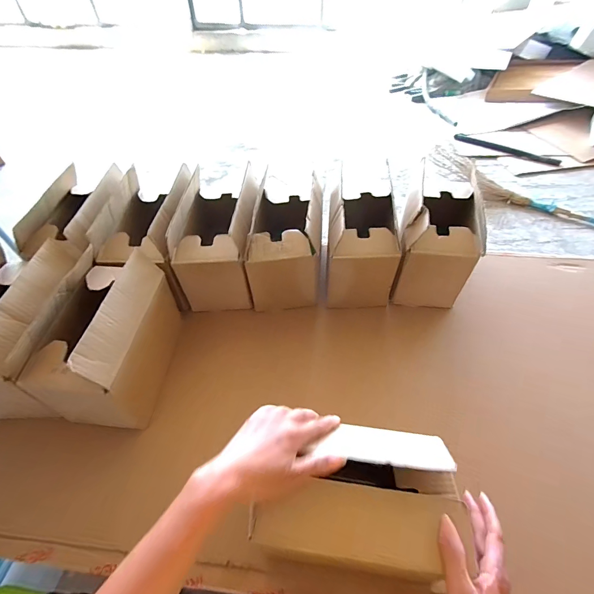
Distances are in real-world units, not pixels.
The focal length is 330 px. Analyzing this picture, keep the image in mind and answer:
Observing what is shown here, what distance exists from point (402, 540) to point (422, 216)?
47.6 centimetres

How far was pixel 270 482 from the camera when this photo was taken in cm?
32.2

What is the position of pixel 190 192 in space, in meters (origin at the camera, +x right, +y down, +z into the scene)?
(-0.208, -0.205, 0.651)

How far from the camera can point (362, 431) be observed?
15.81 inches

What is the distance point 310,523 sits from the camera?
39.2 cm

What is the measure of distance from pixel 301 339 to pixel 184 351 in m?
0.248

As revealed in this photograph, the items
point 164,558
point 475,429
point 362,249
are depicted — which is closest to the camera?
point 164,558

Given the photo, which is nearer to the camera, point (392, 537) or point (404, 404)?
point (392, 537)

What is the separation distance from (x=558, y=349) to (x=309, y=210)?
2.223ft

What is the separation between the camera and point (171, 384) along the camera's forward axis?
641 millimetres

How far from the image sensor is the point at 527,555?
2.200ft

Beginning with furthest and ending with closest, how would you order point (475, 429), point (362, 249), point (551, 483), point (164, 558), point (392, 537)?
point (475, 429) → point (551, 483) → point (362, 249) → point (392, 537) → point (164, 558)

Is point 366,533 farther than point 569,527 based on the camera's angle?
No

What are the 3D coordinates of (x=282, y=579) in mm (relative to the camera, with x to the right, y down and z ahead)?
(-19, 376, 443)

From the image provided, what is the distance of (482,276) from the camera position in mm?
826

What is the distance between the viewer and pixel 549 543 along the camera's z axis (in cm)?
65.5

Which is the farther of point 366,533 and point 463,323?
point 463,323

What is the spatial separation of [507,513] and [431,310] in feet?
1.532

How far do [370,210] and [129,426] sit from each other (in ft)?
1.995

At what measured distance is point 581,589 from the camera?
592 millimetres

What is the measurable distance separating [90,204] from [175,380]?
1.189 feet

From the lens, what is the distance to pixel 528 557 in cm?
67.0

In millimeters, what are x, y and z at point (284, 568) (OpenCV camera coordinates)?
(-17, 366, 449)
